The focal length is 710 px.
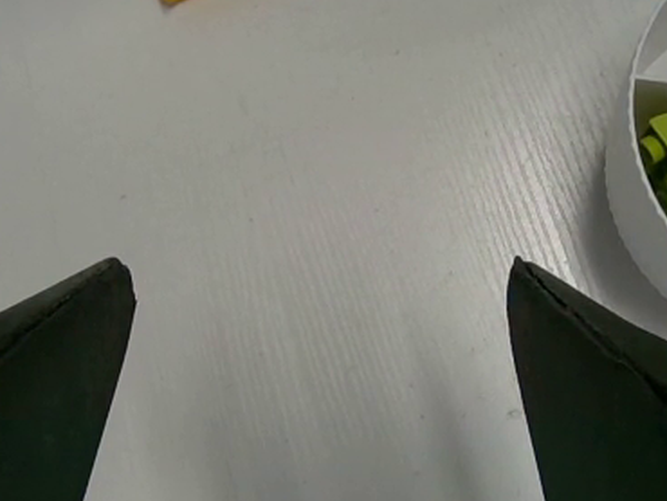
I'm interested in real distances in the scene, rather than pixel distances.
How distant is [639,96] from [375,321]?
0.500 feet

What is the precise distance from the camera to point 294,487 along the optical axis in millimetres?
323

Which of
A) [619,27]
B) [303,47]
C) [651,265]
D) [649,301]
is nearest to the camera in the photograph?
[651,265]

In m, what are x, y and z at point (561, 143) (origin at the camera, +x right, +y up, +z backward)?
(0.106, 0.050, -0.322)

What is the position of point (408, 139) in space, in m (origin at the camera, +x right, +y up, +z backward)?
(0.036, 0.054, -0.340)

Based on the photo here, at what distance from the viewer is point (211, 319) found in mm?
346

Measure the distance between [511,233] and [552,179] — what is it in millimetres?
32

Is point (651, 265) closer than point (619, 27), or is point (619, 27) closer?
point (651, 265)

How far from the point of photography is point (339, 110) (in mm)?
351

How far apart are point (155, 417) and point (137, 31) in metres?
0.21

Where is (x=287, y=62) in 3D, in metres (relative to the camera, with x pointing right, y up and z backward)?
(-0.024, 0.098, -0.362)

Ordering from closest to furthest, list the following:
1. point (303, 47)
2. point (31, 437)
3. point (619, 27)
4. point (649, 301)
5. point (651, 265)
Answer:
point (31, 437) → point (651, 265) → point (649, 301) → point (619, 27) → point (303, 47)

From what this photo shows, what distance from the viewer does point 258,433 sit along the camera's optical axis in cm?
33.1

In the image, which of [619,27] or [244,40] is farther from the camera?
[244,40]

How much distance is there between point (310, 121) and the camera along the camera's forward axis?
0.35m

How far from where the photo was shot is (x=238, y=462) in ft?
1.08

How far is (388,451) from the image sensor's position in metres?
0.32

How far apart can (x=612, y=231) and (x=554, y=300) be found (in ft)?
0.69

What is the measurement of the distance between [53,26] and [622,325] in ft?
1.26

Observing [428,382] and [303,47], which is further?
[303,47]

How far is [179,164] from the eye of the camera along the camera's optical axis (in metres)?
0.37

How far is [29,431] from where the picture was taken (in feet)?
0.34

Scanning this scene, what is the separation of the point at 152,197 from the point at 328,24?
0.13 m
